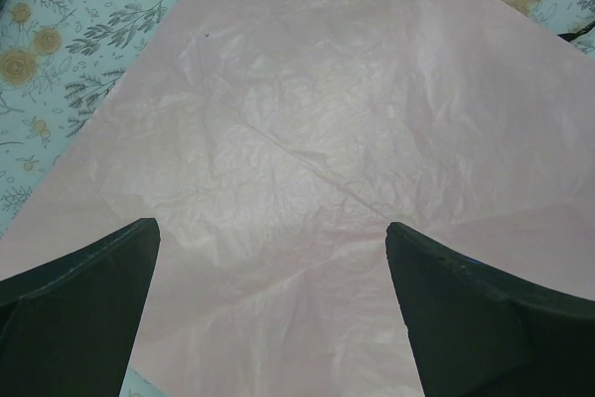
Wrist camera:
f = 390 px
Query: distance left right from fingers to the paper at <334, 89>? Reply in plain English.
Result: Approximately 6.3 cm to the right.
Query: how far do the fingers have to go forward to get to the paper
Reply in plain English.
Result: Roughly 25.9 cm ahead of the tips.
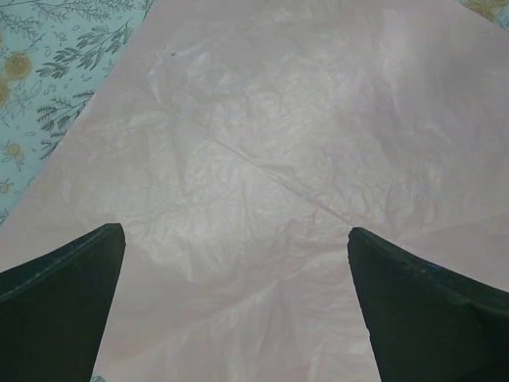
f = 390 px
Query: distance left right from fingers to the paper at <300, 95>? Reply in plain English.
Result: Approximately 6.7 cm to the right.
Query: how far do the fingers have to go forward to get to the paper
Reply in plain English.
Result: Roughly 25.8 cm ahead of the tips.
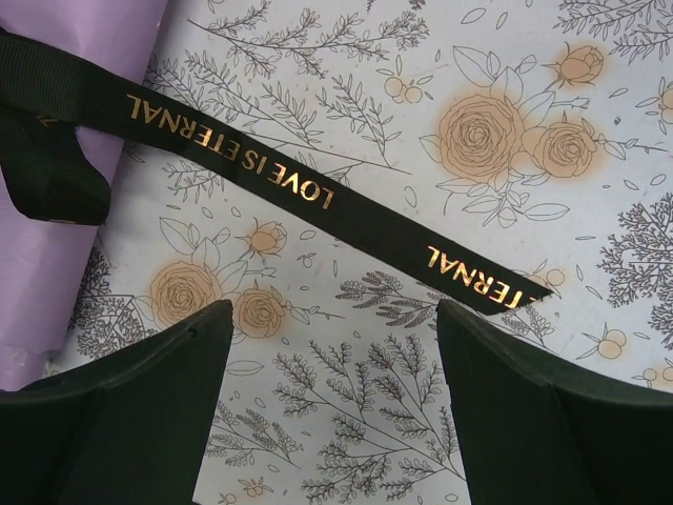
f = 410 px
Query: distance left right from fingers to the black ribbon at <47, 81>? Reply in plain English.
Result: Approximately 11.1 cm to the left.
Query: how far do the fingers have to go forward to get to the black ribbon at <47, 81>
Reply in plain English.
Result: Roughly 7.2 cm ahead of the tips.
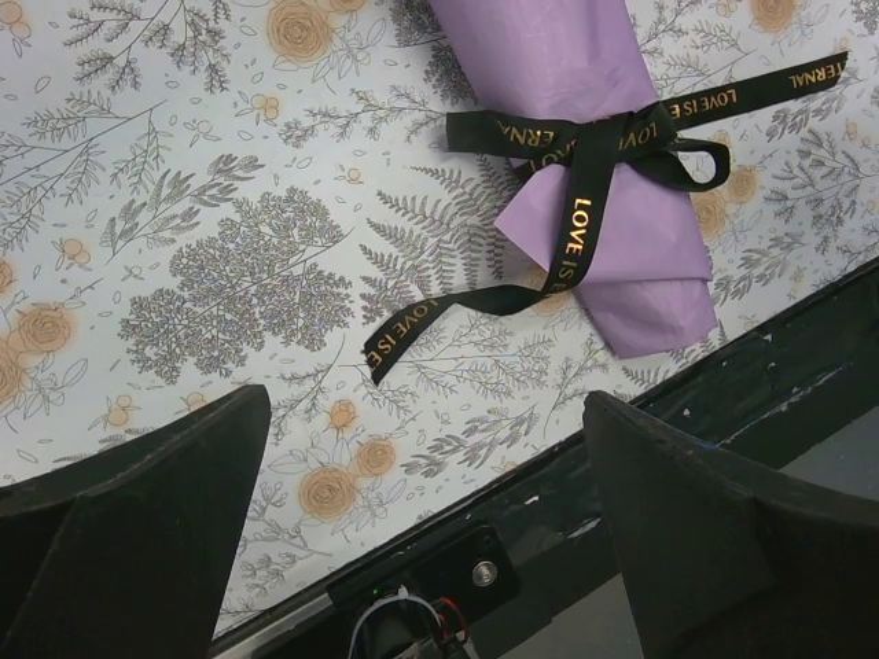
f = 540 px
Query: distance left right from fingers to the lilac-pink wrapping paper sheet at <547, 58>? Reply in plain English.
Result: Approximately 6.8 cm to the right.
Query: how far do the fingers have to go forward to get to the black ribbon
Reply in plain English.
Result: Roughly 21.9 cm ahead of the tips.
